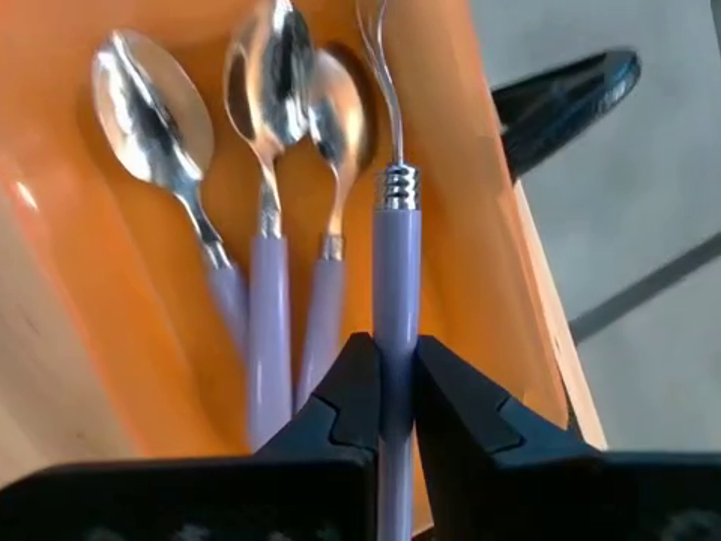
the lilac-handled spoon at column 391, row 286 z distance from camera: 97 millimeters
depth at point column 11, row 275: 173 millimeters
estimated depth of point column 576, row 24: 1204 millimeters
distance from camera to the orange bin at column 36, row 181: 171 millimeters
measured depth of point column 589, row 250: 1326 millimeters
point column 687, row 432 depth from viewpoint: 1563 millimeters
